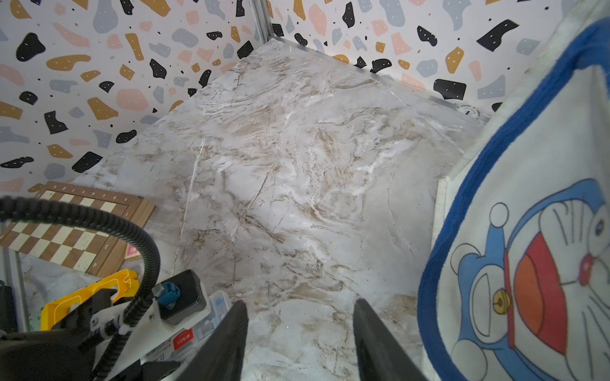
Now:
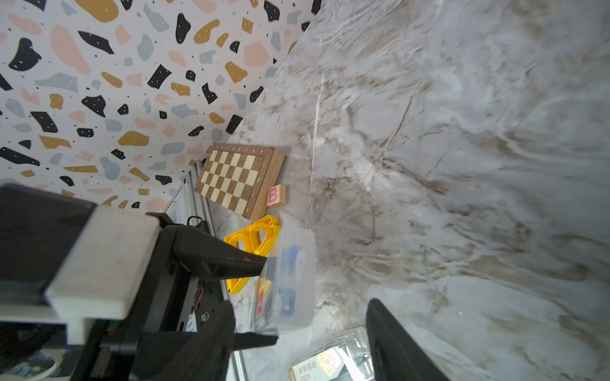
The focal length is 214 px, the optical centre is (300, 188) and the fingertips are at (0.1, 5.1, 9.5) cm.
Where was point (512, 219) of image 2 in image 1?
[315, 258]
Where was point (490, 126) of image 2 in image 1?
[307, 200]
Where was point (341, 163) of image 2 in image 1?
[212, 217]
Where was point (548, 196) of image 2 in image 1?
[330, 243]
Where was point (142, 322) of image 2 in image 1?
out of view
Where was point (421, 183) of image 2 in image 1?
[270, 235]
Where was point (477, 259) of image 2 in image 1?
[298, 286]
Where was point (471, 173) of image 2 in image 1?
[297, 228]
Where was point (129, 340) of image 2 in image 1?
out of view
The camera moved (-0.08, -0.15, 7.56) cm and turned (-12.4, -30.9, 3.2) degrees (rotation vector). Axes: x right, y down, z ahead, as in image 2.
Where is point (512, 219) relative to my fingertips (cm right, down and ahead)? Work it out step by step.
In image 1: (315, 258)
Lens distortion: small
Corrected for the turn = (315, 258) rotated by (12.4, 30.9, -3.2) degrees = (449, 213)
Parallax in x = 449 − 512 = -63 px
Pixels from centre = 449 − 300 = 149 px
Depth = (focal length × move right − pixels from centre × move ahead) / parallax = (214 × (-0.08) − 149 × 7.56) / (-63) = (-17.12 − 1126.44) / (-63) = -1143.56 / (-63) = 18.2 cm
Right of the camera ≈ 18.1 cm
Down from the camera ≈ 2.5 cm
Offset = (right, down, depth) − fingertips = (18.1, 2.5, 18.2) − (0.1, 5.1, 9.5) = (18.0, -2.6, 8.7) cm
Between the fingers? no
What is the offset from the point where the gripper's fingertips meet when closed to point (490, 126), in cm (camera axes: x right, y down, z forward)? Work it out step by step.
In image 1: (307, 200)
Lens distortion: small
Corrected for the turn = (307, 200) rotated by (12.4, 30.9, -3.2) degrees = (439, 146)
Parallax in x = 439 − 490 = -51 px
Pixels from centre = 439 − 300 = 139 px
Depth = (focal length × move right − pixels from centre × move ahead) / parallax = (214 × (-0.08) − 139 × 7.56) / (-51) = (-17.12 − 1050.84) / (-51) = -1067.96 / (-51) = 20.9 cm
Right of the camera ≈ 18.6 cm
Down from the camera ≈ -5.7 cm
Offset = (right, down, depth) − fingertips = (18.6, -5.7, 20.9) − (0.1, 5.1, 9.5) = (18.5, -10.8, 11.4) cm
Between the fingers? no
